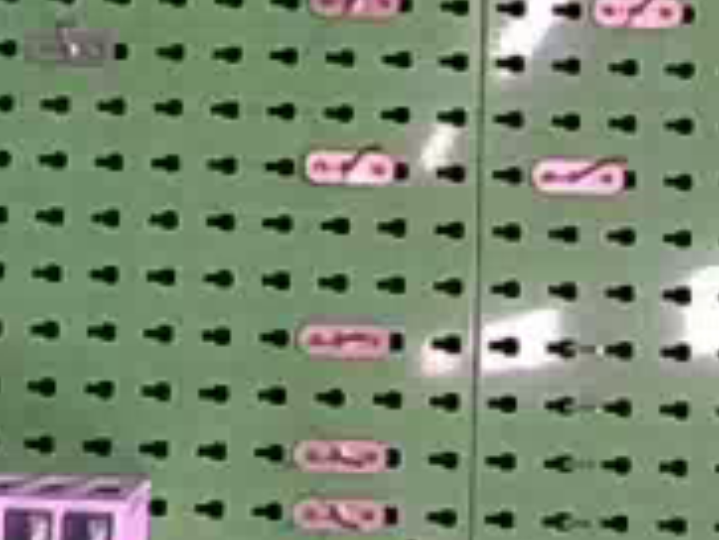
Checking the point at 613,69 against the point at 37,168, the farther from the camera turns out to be the point at 613,69.
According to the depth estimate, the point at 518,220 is 77.8 cm from the camera.
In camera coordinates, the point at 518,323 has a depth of 76.7 cm.
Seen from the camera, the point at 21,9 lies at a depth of 74.4 cm.
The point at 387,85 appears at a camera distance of 77.9 cm.
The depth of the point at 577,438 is 76.0 cm.
